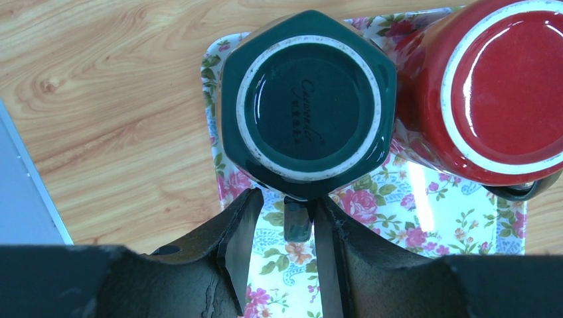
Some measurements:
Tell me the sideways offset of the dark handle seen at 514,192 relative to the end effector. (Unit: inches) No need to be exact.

With respect to the gripper tips, the lateral displacement of the dark handle seen at 514,192 is 6 inches right.

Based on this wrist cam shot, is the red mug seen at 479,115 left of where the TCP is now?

nope

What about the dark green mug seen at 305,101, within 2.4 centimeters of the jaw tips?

nope

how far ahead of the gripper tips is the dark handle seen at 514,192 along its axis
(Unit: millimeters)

The forward distance from the fingertips along the gripper's axis to the dark handle seen at 514,192 is 14 millimeters.

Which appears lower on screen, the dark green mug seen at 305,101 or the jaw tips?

In the photo, the jaw tips appear lower than the dark green mug seen at 305,101.

